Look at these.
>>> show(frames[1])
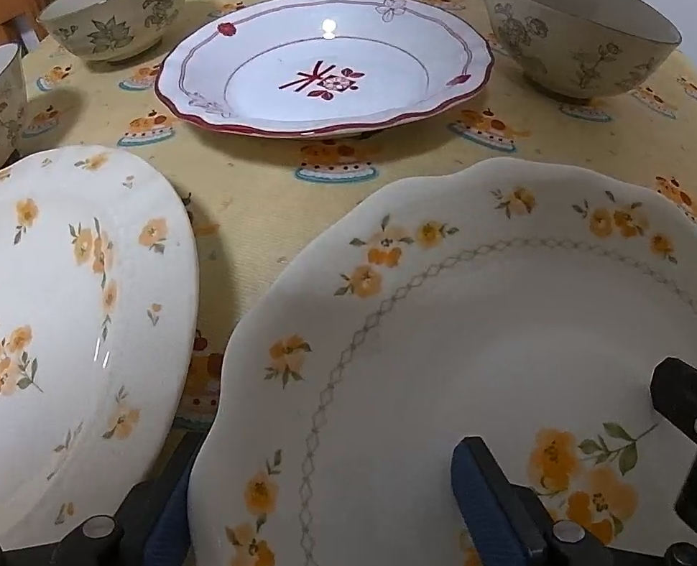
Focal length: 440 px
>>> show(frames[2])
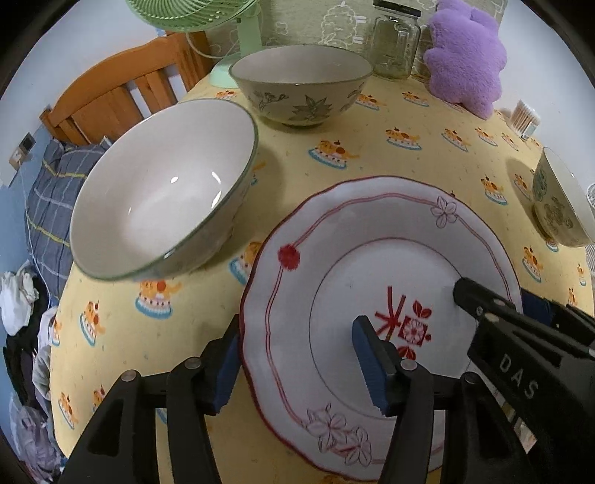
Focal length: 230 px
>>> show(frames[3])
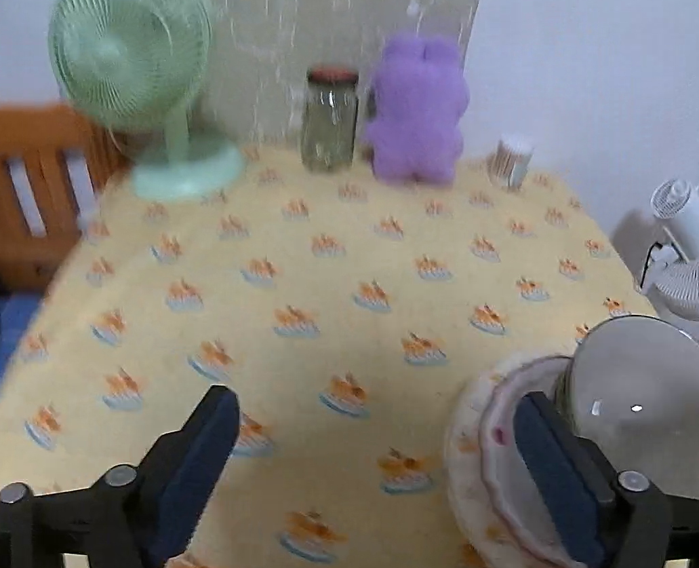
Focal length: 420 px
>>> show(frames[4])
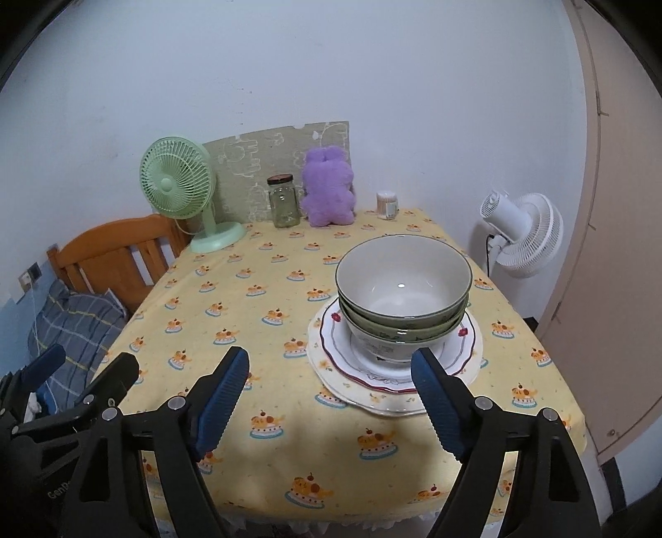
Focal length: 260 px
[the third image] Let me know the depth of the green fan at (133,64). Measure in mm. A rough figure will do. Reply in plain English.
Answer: The depth of the green fan at (133,64) is 345 millimetres.
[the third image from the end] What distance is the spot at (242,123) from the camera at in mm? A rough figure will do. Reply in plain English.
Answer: The distance between the lens and the spot at (242,123) is 102 millimetres.
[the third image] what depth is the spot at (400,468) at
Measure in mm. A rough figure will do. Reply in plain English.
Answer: The depth of the spot at (400,468) is 278 millimetres.
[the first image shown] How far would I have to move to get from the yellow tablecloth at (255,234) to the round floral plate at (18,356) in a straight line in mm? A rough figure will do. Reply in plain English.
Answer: As the crow flies, the yellow tablecloth at (255,234) to the round floral plate at (18,356) is 114 millimetres.
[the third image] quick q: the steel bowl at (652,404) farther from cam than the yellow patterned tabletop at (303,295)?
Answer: Nope
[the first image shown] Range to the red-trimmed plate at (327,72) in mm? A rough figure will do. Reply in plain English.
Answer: Looking through the camera, the red-trimmed plate at (327,72) is about 239 millimetres away.
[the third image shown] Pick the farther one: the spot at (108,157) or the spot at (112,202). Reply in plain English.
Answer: Comparing how far the spot at (108,157) and the spot at (112,202) are from the camera, the farther is the spot at (108,157).
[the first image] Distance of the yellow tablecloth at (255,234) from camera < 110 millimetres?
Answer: Nope
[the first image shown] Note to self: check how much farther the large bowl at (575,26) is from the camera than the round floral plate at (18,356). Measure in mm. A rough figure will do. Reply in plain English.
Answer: From the camera, the large bowl at (575,26) is more distant than the round floral plate at (18,356) by 24 millimetres.
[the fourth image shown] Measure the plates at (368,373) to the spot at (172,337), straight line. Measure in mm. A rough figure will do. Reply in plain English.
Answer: The actual distance between the plates at (368,373) and the spot at (172,337) is close to 319 millimetres.
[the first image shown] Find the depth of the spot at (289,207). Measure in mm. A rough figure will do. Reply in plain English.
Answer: The spot at (289,207) sits 185 millimetres from the camera.
